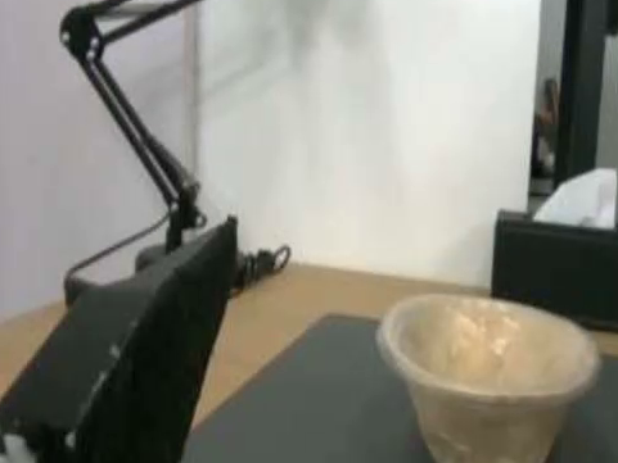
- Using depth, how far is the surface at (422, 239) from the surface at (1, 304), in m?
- ~0.739 m
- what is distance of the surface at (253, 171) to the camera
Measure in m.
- ~1.043 m
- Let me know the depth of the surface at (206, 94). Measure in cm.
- ~106.3 cm
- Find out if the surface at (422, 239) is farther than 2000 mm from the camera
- no
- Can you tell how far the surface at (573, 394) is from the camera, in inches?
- ~13.6 in
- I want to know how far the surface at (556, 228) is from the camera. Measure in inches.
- ~28.9 in
